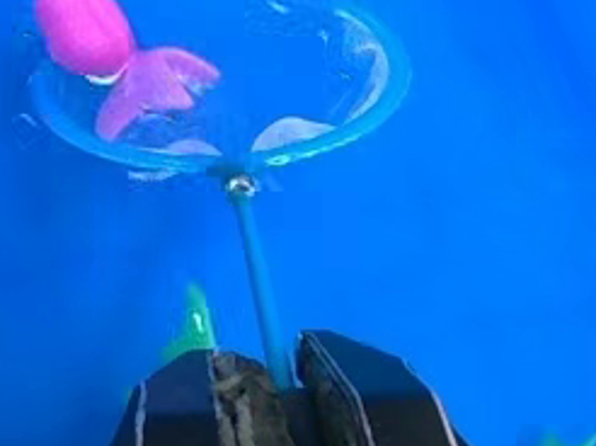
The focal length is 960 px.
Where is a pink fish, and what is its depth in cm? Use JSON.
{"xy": [93, 30], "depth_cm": 18.0}
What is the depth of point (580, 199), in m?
0.208
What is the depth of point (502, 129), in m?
0.212
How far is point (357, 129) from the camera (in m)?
0.193
